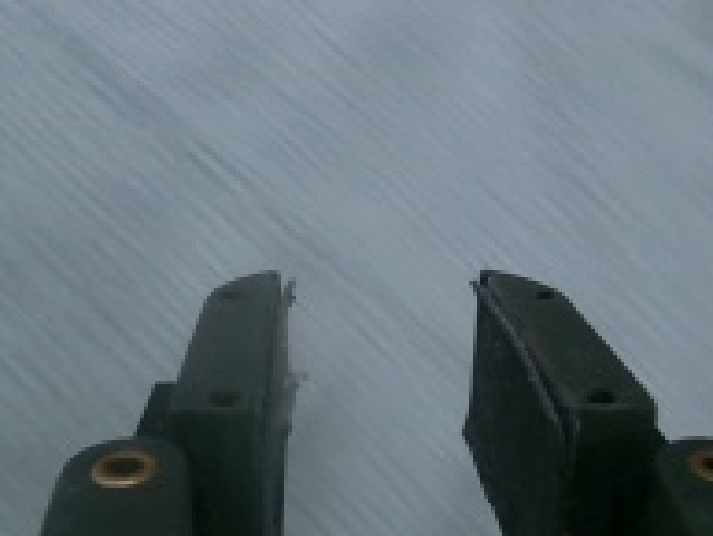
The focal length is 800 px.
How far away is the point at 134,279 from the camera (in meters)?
0.168

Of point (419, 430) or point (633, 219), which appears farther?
point (633, 219)

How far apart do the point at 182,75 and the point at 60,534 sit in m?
0.152

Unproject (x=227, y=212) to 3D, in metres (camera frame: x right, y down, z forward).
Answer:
(-0.030, -0.012, 0.181)

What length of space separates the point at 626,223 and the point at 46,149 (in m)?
0.144

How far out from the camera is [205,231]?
6.99 inches

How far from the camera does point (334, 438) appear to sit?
6.35 inches

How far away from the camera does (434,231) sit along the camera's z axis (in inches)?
7.62

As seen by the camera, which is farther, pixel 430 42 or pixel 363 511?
pixel 430 42

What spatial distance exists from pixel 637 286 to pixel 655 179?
3.7 centimetres

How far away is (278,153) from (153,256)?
0.136ft

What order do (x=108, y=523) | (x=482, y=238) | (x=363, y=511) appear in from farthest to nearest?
(x=482, y=238)
(x=363, y=511)
(x=108, y=523)

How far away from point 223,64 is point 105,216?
2.09 inches

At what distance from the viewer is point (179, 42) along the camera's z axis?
20.1cm

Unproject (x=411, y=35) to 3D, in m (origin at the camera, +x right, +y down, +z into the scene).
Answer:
(0.015, -0.064, 0.224)

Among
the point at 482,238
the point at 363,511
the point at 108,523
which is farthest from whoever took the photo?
the point at 482,238

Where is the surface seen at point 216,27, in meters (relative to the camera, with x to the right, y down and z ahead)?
(-0.037, -0.062, 0.207)

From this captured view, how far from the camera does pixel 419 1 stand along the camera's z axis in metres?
0.231

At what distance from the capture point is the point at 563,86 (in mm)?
230

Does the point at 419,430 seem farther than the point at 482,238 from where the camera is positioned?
No

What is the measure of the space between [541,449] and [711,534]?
0.80 inches

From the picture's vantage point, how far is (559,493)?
7.9cm

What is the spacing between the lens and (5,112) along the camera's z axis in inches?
7.07
